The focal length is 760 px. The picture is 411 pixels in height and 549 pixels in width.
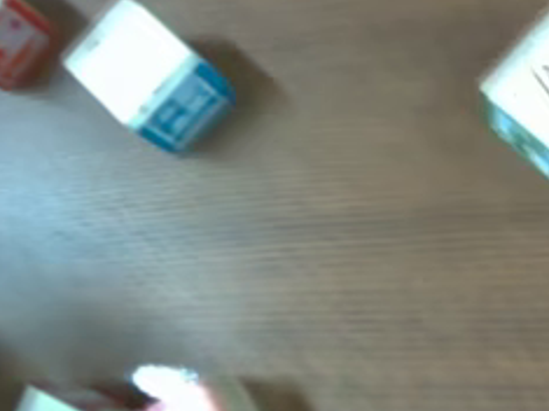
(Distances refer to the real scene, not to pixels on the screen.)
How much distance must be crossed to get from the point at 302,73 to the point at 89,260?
9.2 centimetres

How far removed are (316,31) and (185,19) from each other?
46 millimetres

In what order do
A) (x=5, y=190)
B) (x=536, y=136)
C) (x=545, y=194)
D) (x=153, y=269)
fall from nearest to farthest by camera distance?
(x=536, y=136) < (x=545, y=194) < (x=153, y=269) < (x=5, y=190)

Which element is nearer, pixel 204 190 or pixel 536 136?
pixel 536 136

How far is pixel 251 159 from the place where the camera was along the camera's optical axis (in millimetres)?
243

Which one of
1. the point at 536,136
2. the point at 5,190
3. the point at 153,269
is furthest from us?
the point at 5,190

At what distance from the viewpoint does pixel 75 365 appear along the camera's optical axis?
24.7 cm

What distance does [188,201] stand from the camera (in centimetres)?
24.7

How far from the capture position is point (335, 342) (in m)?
0.223

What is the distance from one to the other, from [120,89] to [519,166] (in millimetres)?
119

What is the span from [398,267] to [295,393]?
0.048 metres

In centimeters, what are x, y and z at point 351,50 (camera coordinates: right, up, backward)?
(2.5, 4.9, -24.0)

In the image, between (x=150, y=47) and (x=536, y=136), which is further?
(x=150, y=47)

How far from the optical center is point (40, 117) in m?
0.270

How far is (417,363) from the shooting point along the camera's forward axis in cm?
21.4

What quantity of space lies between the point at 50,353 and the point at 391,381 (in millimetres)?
112

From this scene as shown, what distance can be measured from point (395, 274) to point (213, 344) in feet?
0.197

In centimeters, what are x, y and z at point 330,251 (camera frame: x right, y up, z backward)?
(1.7, -1.4, -22.9)

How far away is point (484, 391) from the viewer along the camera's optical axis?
0.679ft

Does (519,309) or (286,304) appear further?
(286,304)

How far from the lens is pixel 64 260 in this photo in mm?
256

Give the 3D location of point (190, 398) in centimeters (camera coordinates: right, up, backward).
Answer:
(-2.2, -5.1, -20.1)

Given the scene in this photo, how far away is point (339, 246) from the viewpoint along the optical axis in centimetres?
22.8
